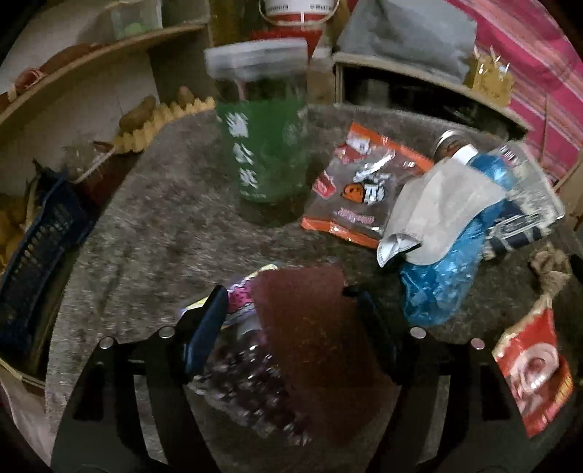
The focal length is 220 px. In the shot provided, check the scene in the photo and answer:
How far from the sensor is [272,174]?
13.6cm

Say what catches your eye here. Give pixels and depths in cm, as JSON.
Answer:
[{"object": "purple wrapper", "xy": [251, 382], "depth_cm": 9.5}, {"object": "orange packet", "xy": [364, 189], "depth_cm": 15.5}]

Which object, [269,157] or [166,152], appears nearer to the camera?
[269,157]

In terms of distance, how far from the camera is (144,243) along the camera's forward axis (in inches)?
6.37

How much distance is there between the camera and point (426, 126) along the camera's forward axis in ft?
0.911

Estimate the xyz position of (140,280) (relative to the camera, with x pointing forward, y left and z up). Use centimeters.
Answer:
(14.0, 11.5, -3.7)

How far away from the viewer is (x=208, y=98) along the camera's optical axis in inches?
22.58

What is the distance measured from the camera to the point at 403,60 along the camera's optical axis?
0.532 metres

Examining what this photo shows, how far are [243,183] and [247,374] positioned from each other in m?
0.116

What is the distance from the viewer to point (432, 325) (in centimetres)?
11.6

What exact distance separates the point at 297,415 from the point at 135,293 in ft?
0.447

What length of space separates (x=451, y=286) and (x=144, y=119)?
29.25 inches

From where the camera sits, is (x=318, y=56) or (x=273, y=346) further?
(x=318, y=56)

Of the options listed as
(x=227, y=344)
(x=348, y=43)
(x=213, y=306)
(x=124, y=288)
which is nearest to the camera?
(x=213, y=306)

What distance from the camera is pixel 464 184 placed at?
0.363ft

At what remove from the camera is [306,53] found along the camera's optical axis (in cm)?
9.7

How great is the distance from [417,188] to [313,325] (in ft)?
0.355

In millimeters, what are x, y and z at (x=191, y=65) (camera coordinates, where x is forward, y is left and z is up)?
(496, 305, 508)
